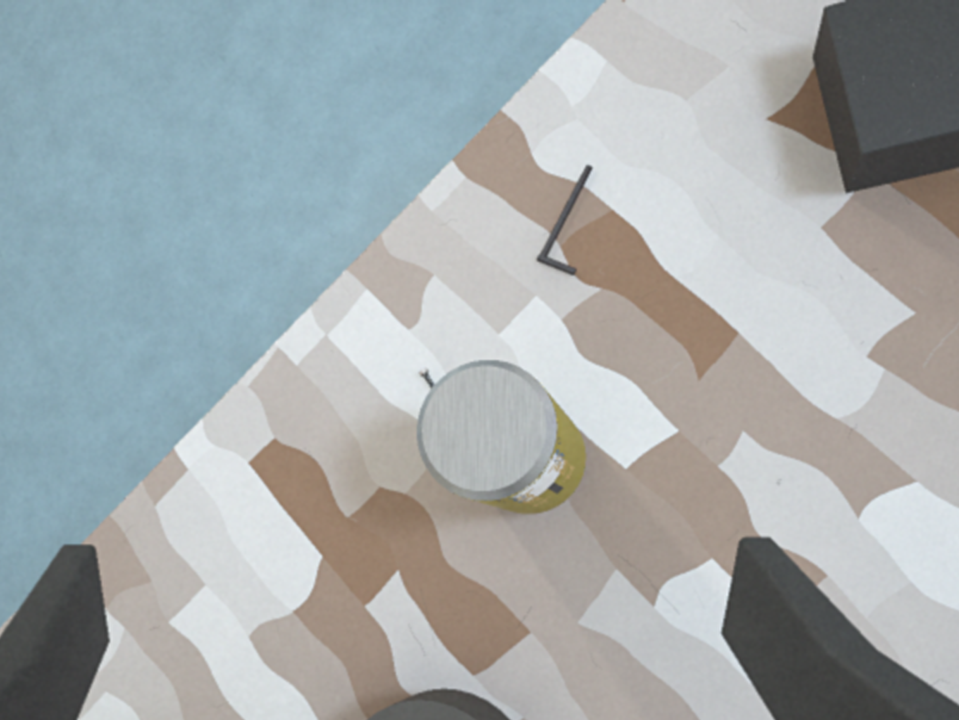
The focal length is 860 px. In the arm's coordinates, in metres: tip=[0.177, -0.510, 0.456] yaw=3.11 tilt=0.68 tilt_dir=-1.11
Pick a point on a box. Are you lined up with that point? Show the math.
Box: pixel (942, 83)
Where the gripper would land, going straight down: (609, 573)
Error right in the picture ~ 0.175 m
Error up in the picture ~ 0.233 m
Picture right, in the arm's axes = (cos(yaw), sin(yaw)) = (cos(3.11), sin(3.11)) = (-1.000, 0.032)
Picture up, in the arm's axes = (-sin(yaw), cos(yaw)) = (-0.032, -1.000)
Move = error right * picture right + error up * picture up = 0.175 * (-1.000, 0.032) + 0.233 * (-0.032, -1.000) = (-0.182, -0.227) m
Target = tip + move = (0.177, -0.510) + (-0.182, -0.227) = (-0.005, -0.737) m
Distance to move = sqrt((-0.182)**2 + (-0.227)**2) = 0.291 m
Lined up (within 0.02 m)? 0.291 >= 0.02, so no
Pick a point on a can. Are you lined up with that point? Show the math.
Can: pixel (500, 438)
Where the gripper would land, going straight down: (609, 573)
Error right in the picture ~ -0.034 m
Error up in the picture ~ 0.062 m
Picture right, in the arm's axes = (cos(yaw), sin(yaw)) = (cos(3.11), sin(3.11)) = (-1.000, 0.032)
Picture up, in the arm's axes = (-sin(yaw), cos(yaw)) = (-0.032, -1.000)
Move = error right * picture right + error up * picture up = -0.034 * (-1.000, 0.032) + 0.062 * (-0.032, -1.000) = (0.032, -0.063) m
Target = tip + move = (0.177, -0.510) + (0.032, -0.063) = (0.209, -0.573) m
Distance to move = sqrt(0.032**2 + (-0.063)**2) = 0.071 m
Lined up (within 0.02 m)? 0.071 >= 0.02, so no
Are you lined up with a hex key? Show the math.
Hex key: pixel (560, 224)
Where the gripper would land, going straight down: (609, 573)
Error right in the picture ~ -0.016 m
Error up in the picture ~ 0.207 m
Picture right, in the arm's axes = (cos(yaw), sin(yaw)) = (cos(3.11), sin(3.11)) = (-1.000, 0.032)
Picture up, in the arm's axes = (-sin(yaw), cos(yaw)) = (-0.032, -1.000)
Move = error right * picture right + error up * picture up = -0.016 * (-1.000, 0.032) + 0.207 * (-0.032, -1.000) = (0.009, -0.208) m
Target = tip + move = (0.177, -0.510) + (0.009, -0.208) = (0.186, -0.718) m
Distance to move = sqrt(0.009**2 + (-0.208)**2) = 0.208 m
Lined up (within 0.02 m)? 0.208 >= 0.02, so no
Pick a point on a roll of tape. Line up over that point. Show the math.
Roll of tape: pixel (457, 717)
Where the gripper would land, going straight down: (609, 573)
Error right in the picture ~ -0.077 m
Error up in the picture ~ -0.072 m
Picture right, in the arm's axes = (cos(yaw), sin(yaw)) = (cos(3.11), sin(3.11)) = (-1.000, 0.032)
Picture up, in the arm's axes = (-sin(yaw), cos(yaw)) = (-0.032, -1.000)
Move = error right * picture right + error up * picture up = -0.077 * (-1.000, 0.032) + (-0.072) * (-0.032, -1.000) = (0.079, 0.070) m
Target = tip + move = (0.177, -0.510) + (0.079, 0.070) = (0.256, -0.440) m
Distance to move = sqrt(0.079**2 + 0.070**2) = 0.106 m
Already lined up (within 0.02 m)? 0.106 >= 0.02, so no
